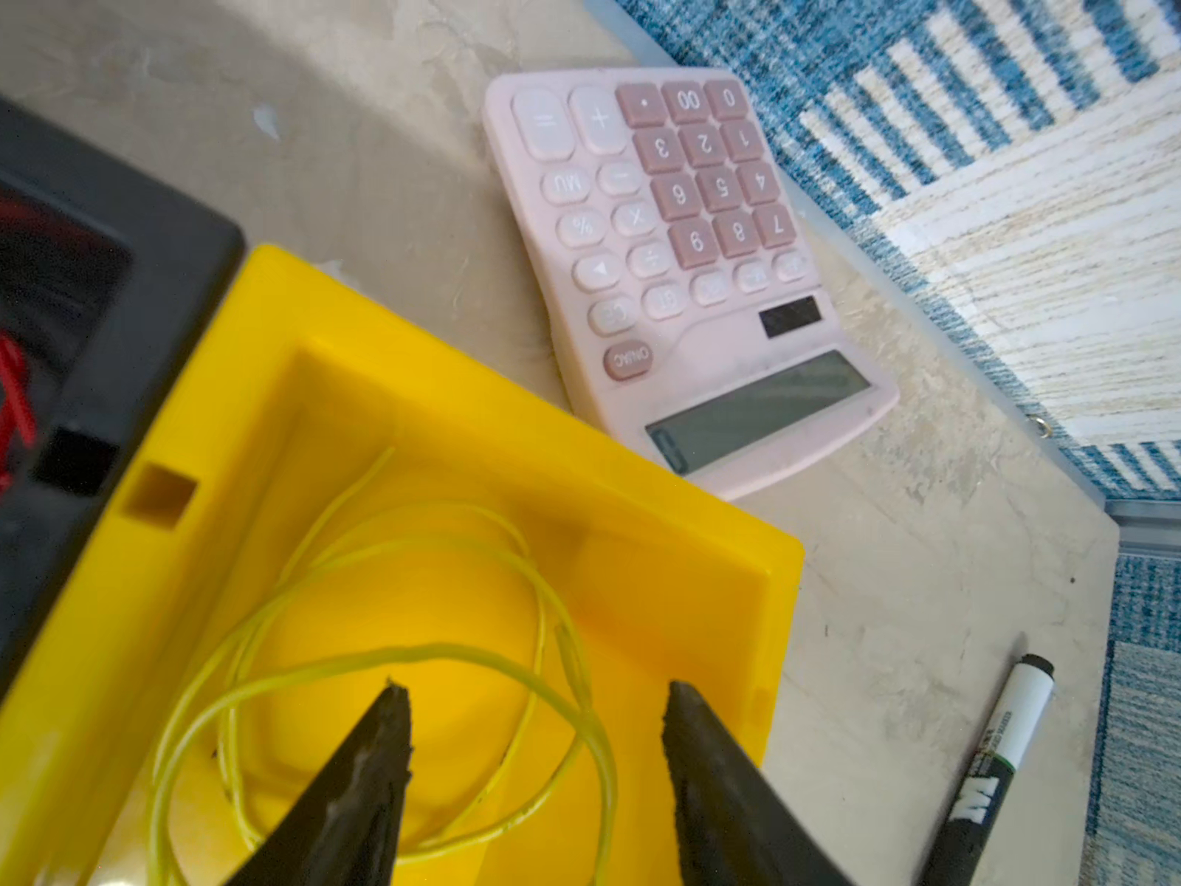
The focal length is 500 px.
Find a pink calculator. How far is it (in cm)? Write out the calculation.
Location: (711, 361)
Edge pixels: (567, 71), (777, 480)
Size in the image = √((777 - 567)² + (480 - 71)²) = 460 px
Real size ≈ 14.5 cm
Distance from the camera = focal length × real size / size in the image = 500 × 14.5 / 460 = 15.8 cm
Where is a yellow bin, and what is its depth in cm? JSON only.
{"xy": [135, 613], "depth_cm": 6.3}
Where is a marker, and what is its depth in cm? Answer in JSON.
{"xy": [1001, 751], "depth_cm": 26.0}
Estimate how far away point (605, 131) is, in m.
0.170
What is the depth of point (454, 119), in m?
0.165
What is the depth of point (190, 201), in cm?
6.8
